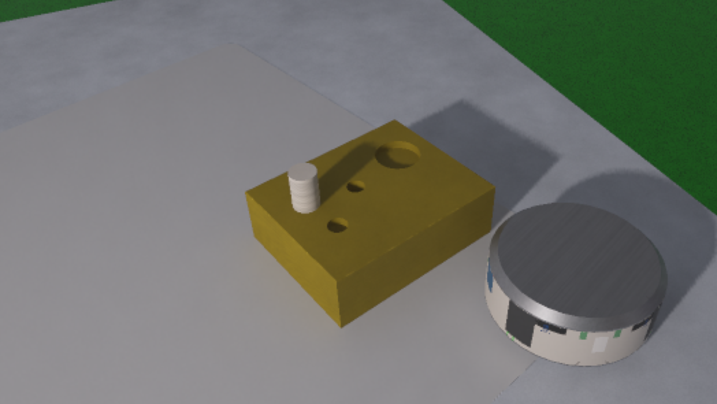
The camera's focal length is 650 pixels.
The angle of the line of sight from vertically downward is 49°.
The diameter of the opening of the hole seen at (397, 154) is 2.7cm.
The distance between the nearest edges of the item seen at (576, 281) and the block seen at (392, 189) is 1.9cm.
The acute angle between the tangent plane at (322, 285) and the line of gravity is 0°.
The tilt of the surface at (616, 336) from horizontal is 89°.
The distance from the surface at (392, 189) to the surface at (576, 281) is 11.0cm.
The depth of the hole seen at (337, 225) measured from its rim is 0.5cm.
